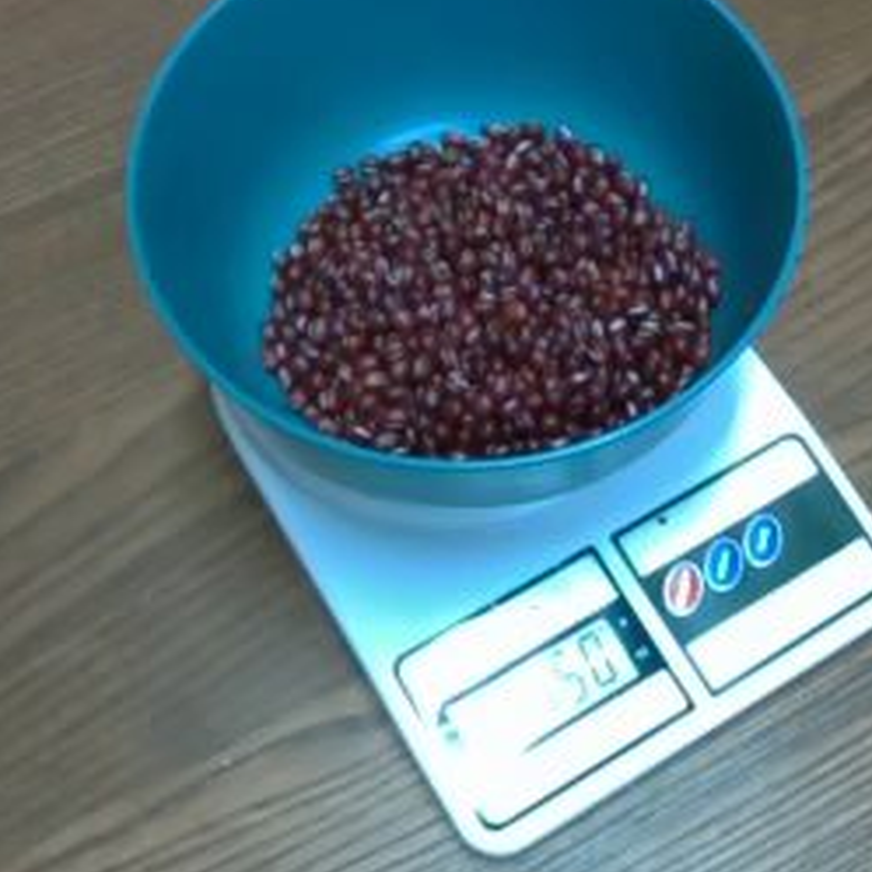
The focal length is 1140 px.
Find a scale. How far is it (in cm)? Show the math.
Position in the image: (579, 625)
Edge pixels: (347, 636), (780, 385)
Size in pixels = √((780 - 347)² + (636 - 385)²) = 500 px
Physical size ≈ 15.2 cm
Distance = focal length · physical size / size in pixels = 1140 · 15.2 / 500 = 34.7 cm
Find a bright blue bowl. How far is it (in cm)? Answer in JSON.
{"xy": [383, 43], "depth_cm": 33.1}
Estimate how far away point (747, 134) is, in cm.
30.8
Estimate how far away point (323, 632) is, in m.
0.344
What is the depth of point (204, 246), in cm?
30.4
